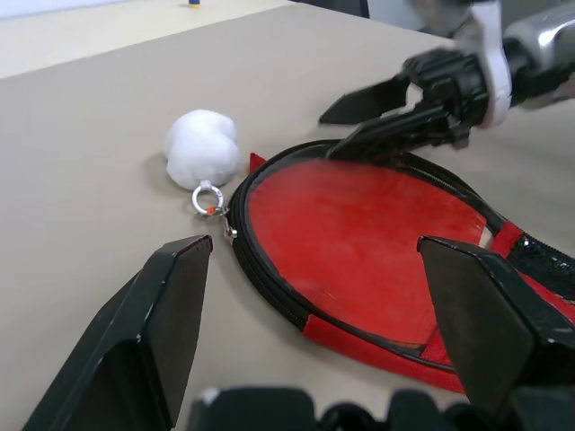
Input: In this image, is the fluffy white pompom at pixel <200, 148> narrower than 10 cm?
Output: yes
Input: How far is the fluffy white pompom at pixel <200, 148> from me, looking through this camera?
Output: 24.5 cm or so.
